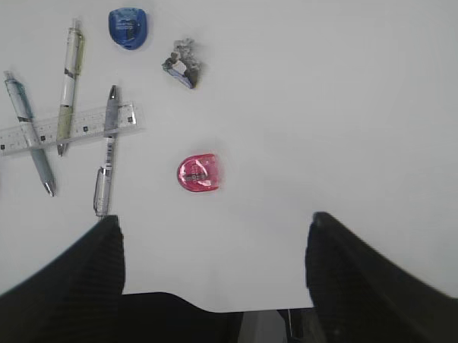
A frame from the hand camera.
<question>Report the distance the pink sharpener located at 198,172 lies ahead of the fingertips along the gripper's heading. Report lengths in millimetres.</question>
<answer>223</answer>
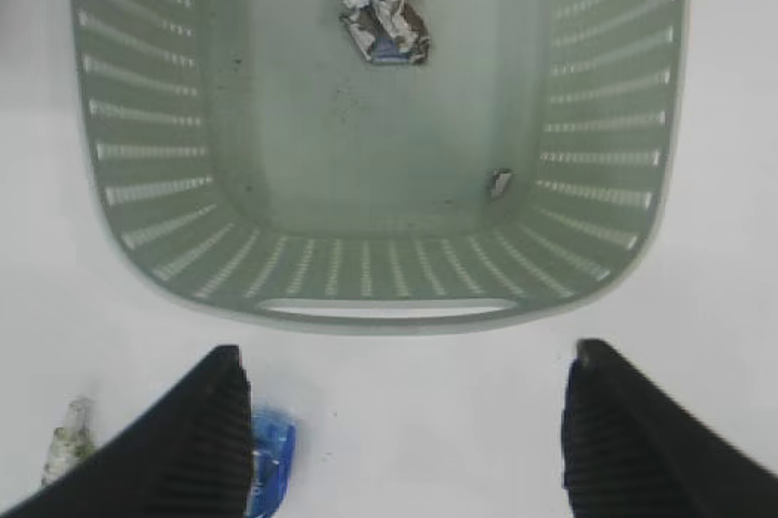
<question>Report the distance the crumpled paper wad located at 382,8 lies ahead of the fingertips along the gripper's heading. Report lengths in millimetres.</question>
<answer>163</answer>
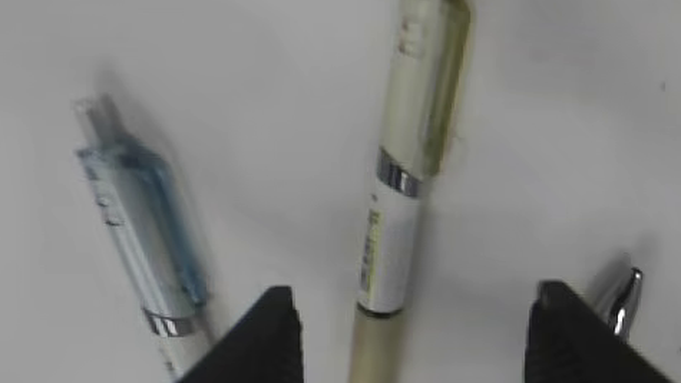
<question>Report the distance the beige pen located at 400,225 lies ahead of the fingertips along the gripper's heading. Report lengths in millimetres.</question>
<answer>43</answer>
